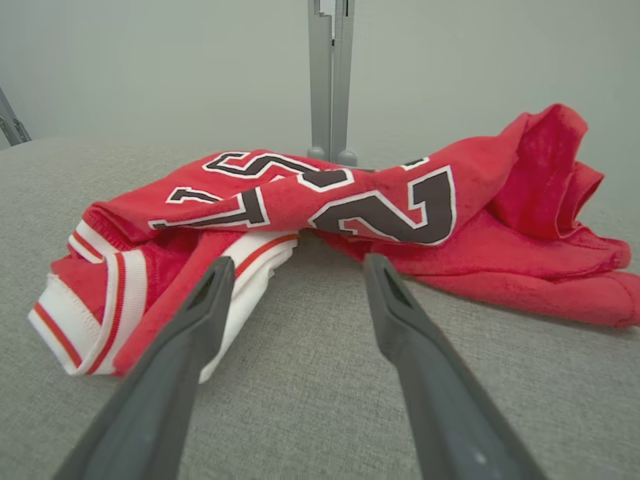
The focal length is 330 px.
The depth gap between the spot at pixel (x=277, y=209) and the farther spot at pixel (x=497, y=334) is 29 mm.
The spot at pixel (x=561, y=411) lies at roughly 160 mm from the camera.
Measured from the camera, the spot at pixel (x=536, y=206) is 219 mm away.
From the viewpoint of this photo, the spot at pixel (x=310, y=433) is 150 mm away.
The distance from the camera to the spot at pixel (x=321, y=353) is 178 mm.
